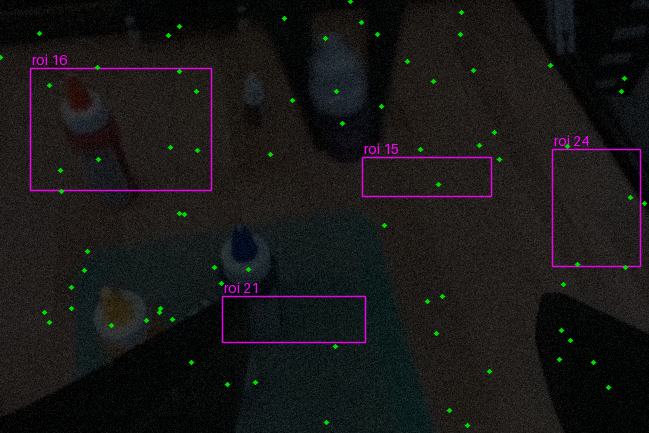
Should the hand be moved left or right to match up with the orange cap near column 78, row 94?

left

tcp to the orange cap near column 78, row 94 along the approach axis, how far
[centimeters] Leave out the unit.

28.3

